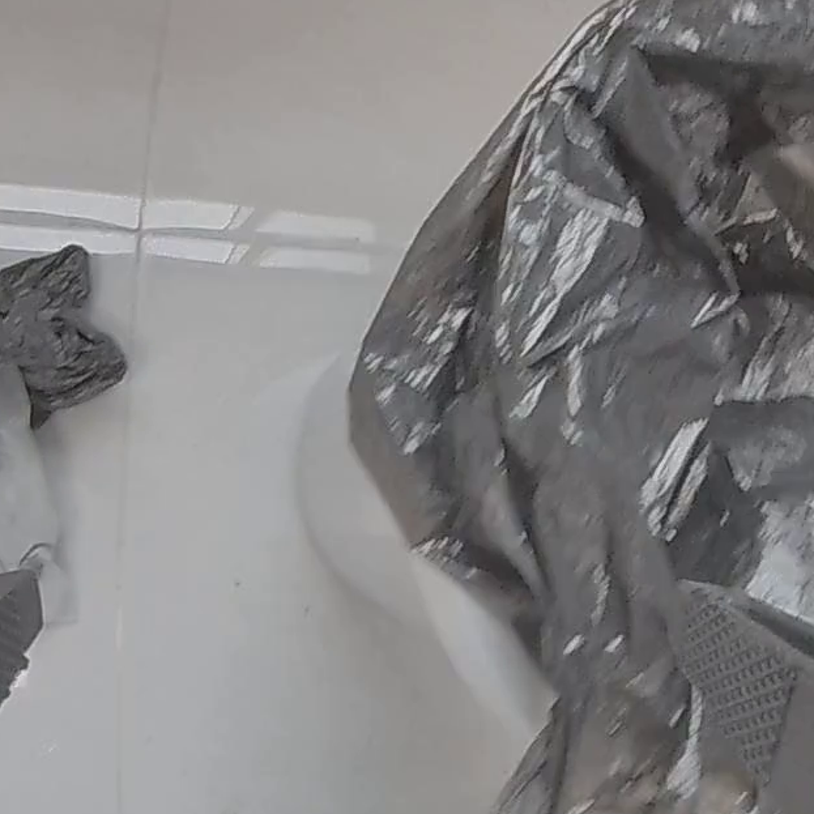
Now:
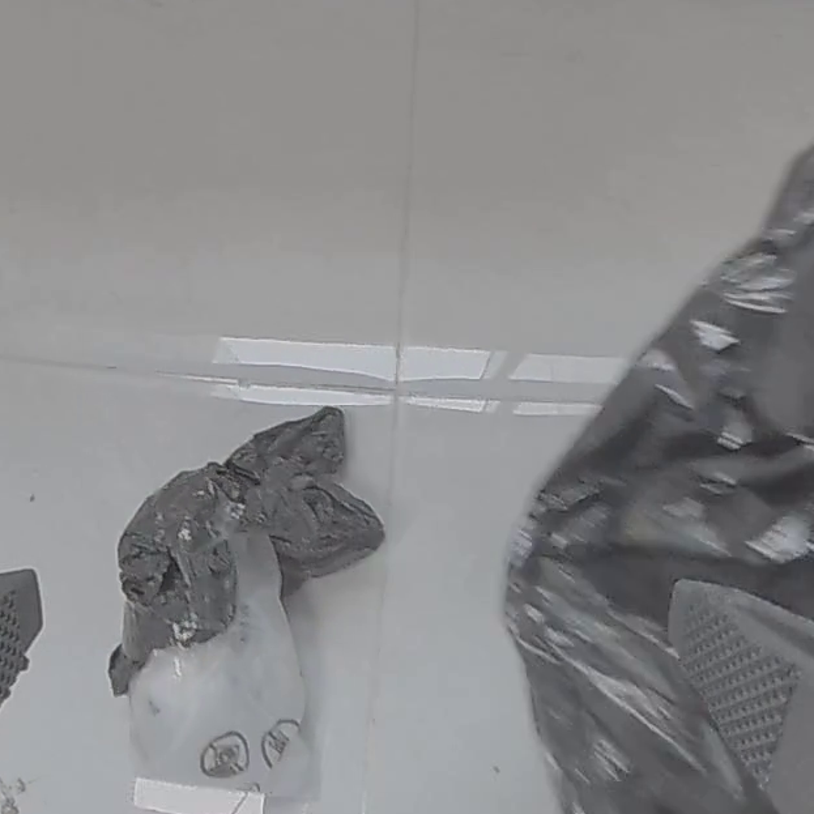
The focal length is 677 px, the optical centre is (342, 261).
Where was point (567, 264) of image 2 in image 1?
[310, 121]
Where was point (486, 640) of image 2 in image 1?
[224, 465]
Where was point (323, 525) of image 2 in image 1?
[68, 356]
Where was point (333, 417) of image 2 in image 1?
[78, 255]
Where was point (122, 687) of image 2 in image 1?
out of view
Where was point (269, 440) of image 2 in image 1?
[15, 275]
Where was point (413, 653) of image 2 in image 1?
[157, 478]
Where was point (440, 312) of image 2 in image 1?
[185, 158]
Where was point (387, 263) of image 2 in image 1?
[136, 107]
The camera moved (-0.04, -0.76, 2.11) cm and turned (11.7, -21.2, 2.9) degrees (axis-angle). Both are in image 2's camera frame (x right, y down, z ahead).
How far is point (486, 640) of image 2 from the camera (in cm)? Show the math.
In image 1: (224, 465)
Lens distortion: too large to triangulate
Estimated depth ≈ 32.0 cm
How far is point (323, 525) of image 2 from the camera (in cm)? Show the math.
In image 1: (68, 356)
Lens distortion: too large to triangulate
Estimated depth ≈ 29.8 cm
